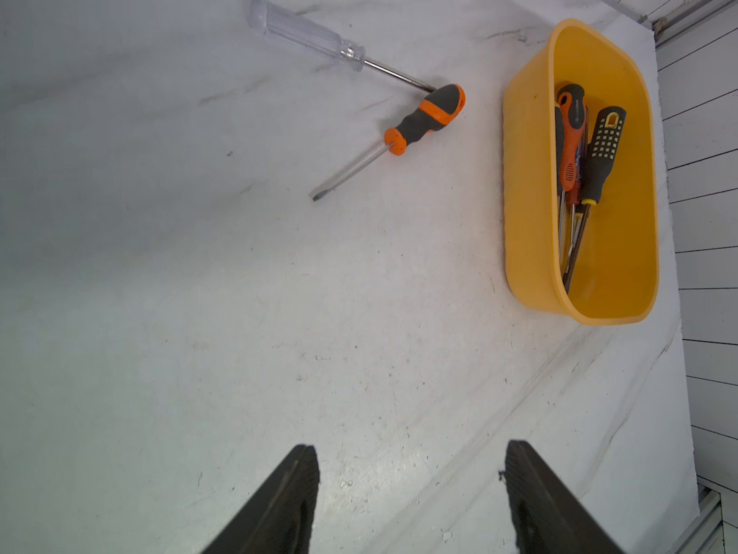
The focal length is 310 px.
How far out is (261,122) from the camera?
0.676 ft

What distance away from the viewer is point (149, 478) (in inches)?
7.00

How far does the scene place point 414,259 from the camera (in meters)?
0.25

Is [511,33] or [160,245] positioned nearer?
[160,245]

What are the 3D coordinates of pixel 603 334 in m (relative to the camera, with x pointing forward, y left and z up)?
(0.343, -0.280, -0.064)

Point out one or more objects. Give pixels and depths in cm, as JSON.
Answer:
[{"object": "storage box", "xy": [530, 239], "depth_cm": 24.3}]

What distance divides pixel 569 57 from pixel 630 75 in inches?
2.88

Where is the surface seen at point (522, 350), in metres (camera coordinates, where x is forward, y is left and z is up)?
(0.289, -0.151, -0.067)

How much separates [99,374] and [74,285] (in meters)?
0.04

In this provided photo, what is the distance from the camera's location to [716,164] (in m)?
0.42

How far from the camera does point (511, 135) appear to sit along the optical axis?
27.0 centimetres

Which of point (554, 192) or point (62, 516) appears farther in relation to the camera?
point (554, 192)

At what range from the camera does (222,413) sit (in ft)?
0.63

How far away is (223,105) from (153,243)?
0.286 feet

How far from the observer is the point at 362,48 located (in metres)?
0.23

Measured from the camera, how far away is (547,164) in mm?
228

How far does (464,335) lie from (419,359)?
1.88 inches

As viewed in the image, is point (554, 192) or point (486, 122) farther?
point (486, 122)
